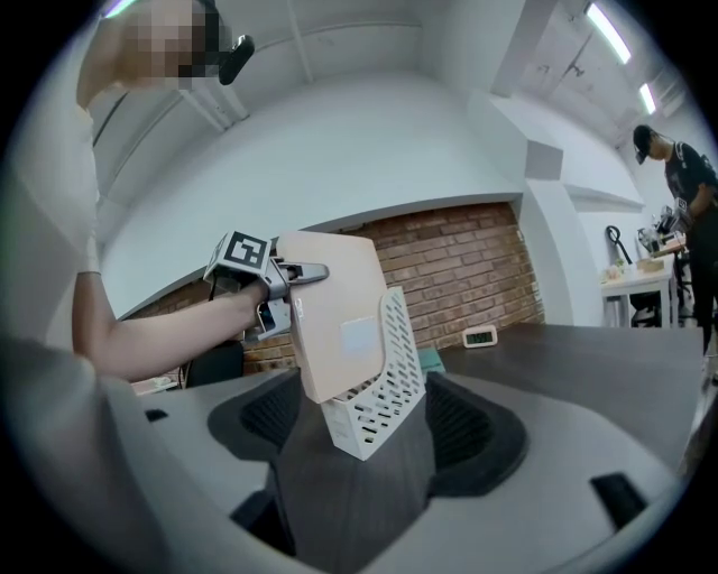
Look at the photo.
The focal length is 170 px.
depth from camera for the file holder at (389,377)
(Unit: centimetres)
33.2
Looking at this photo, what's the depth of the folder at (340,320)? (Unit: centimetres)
30.6
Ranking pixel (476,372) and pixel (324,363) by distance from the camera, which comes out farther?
pixel (476,372)
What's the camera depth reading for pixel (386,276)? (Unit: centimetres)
77.6
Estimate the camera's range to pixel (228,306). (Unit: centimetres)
20.0
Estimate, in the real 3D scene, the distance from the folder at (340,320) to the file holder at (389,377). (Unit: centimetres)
16.6
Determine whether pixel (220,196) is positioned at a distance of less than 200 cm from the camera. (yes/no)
yes
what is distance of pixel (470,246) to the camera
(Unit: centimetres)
76.8
